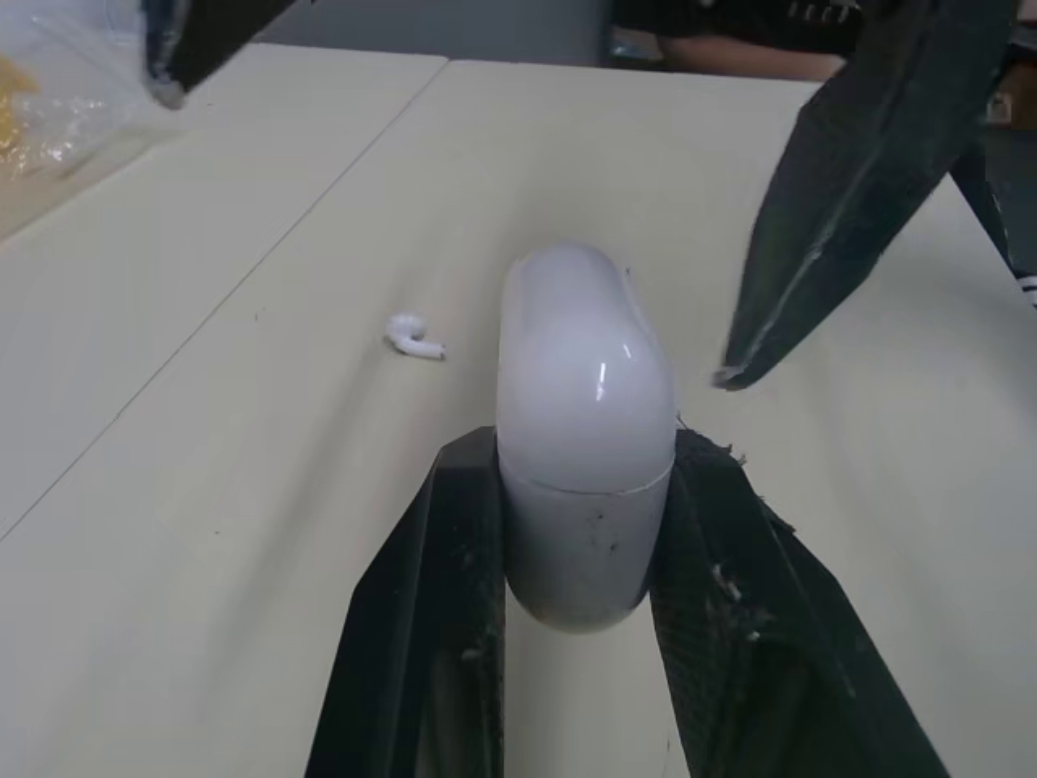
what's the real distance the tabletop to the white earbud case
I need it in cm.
19.3 centimeters.
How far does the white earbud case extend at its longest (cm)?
5.1 centimeters.
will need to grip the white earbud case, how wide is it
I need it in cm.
2.0 centimeters.
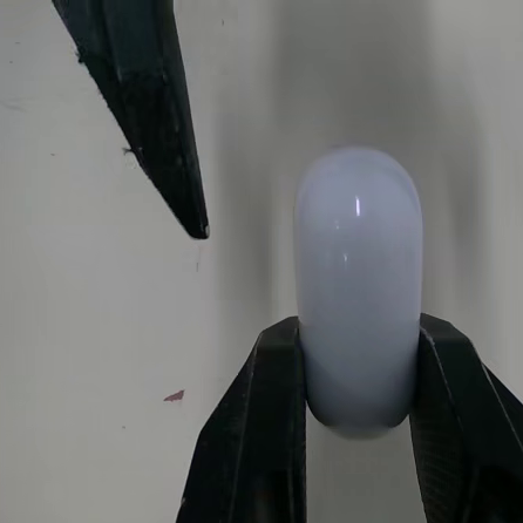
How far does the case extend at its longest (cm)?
4.9 centimeters.
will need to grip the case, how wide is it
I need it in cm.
2.1 centimeters.
